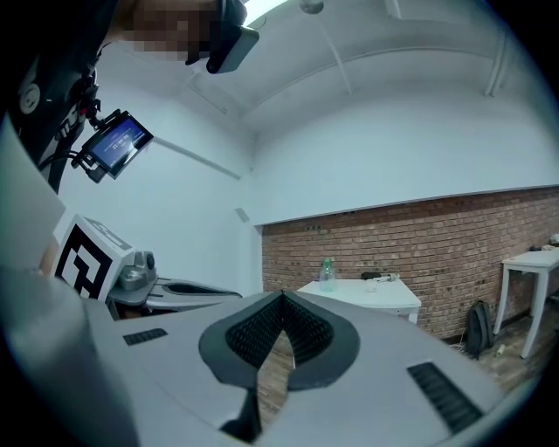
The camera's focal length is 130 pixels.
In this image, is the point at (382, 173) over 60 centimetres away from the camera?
Yes
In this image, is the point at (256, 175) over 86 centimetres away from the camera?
Yes
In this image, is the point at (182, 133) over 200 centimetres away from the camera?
No
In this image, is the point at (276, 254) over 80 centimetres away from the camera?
Yes
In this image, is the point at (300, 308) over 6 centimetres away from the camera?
Yes
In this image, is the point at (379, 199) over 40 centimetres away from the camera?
Yes
